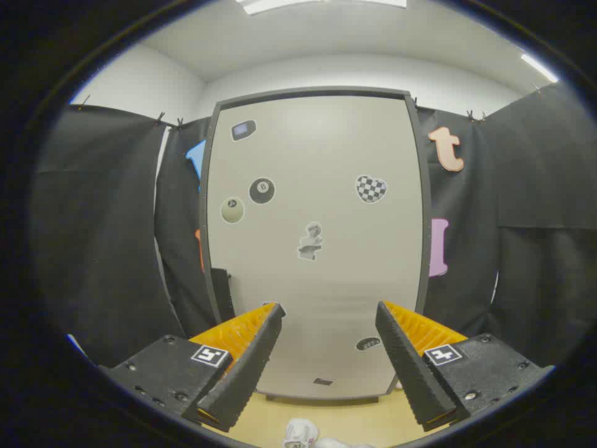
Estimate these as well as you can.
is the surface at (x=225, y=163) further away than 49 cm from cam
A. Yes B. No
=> B.
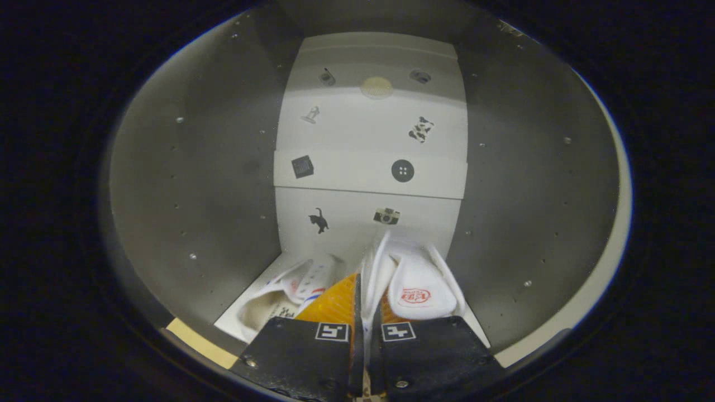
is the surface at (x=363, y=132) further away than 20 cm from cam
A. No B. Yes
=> B.
